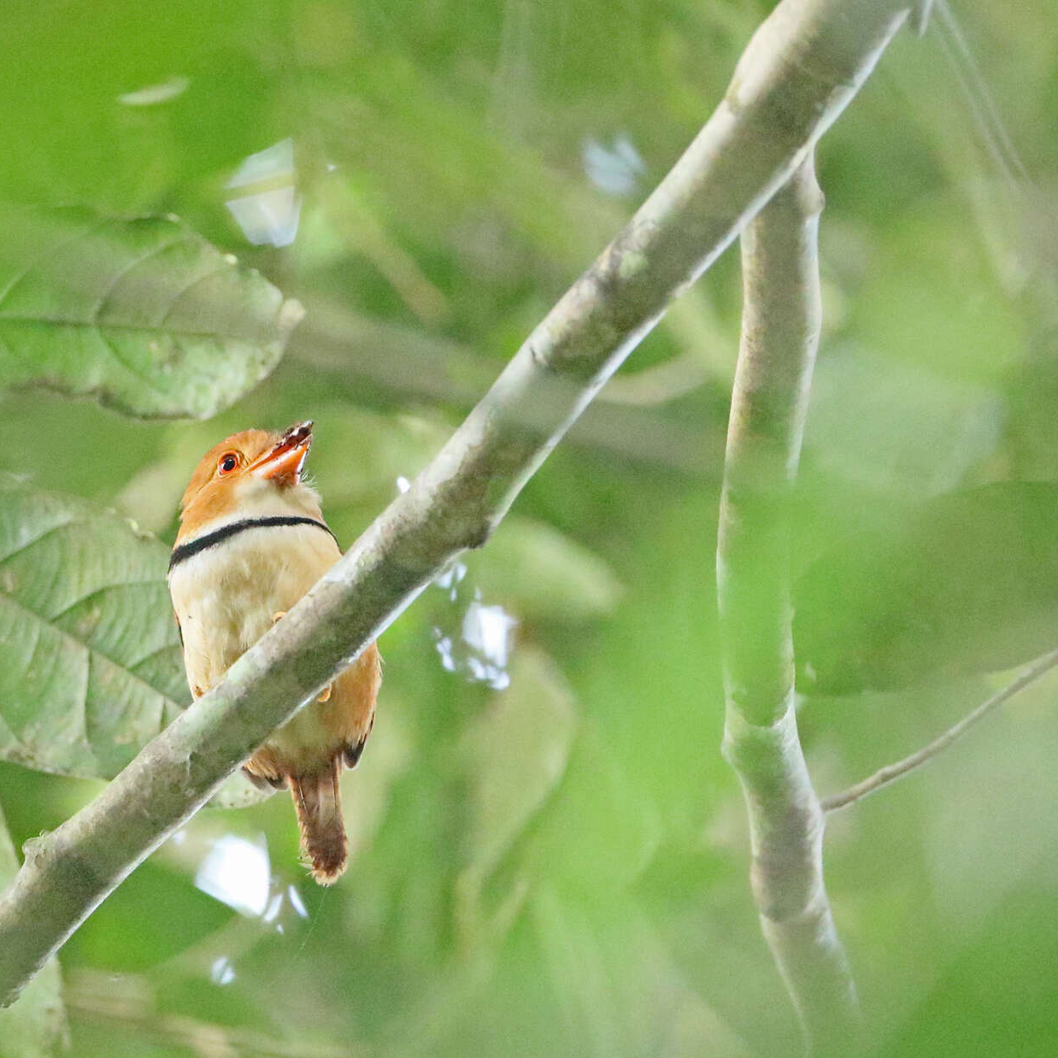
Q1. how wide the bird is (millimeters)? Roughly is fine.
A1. 80 millimeters

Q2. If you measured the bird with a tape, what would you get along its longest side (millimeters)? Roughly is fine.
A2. 194 millimeters

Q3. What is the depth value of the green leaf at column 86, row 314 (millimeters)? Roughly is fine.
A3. 932 millimeters

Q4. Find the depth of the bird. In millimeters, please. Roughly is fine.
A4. 1042 millimeters

